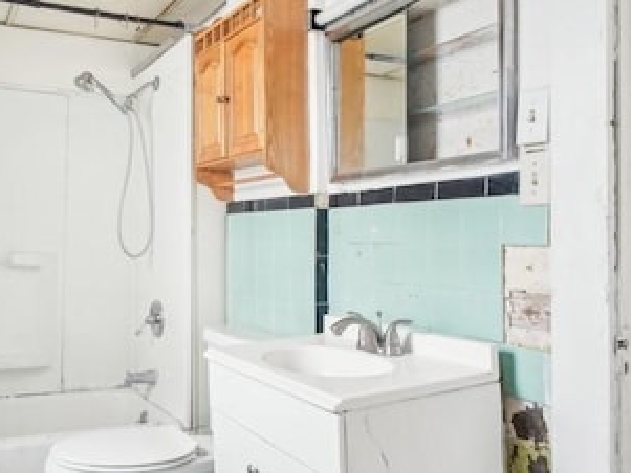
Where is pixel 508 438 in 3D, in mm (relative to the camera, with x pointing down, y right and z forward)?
(477, 438, 1559)

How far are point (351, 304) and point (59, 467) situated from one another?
1.07 meters

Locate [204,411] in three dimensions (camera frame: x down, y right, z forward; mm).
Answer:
(752, -486, 2614)

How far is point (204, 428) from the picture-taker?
2.61 m

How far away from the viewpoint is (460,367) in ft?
5.18

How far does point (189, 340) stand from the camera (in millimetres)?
2627

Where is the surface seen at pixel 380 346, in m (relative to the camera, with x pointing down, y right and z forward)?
(0.31, 0.17, 1.79)

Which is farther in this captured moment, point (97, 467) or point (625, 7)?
point (97, 467)

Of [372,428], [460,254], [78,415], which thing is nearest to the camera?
[372,428]

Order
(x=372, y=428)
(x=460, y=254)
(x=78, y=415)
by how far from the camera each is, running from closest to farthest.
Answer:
(x=372, y=428), (x=460, y=254), (x=78, y=415)

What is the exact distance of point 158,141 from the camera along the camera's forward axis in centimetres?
298

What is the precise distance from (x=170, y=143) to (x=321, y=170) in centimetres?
99

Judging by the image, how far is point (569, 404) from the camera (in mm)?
1411

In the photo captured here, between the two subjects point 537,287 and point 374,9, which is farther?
point 374,9

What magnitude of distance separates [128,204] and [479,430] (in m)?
2.21

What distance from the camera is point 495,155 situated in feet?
5.22

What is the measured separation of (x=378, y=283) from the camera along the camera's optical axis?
1.94 m

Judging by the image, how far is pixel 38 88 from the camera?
2.93 meters

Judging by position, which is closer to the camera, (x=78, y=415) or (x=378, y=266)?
(x=378, y=266)

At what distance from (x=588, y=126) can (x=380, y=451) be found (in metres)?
0.79

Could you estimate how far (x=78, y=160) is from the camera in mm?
3049

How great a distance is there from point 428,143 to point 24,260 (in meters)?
2.04

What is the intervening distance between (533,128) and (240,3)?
126cm
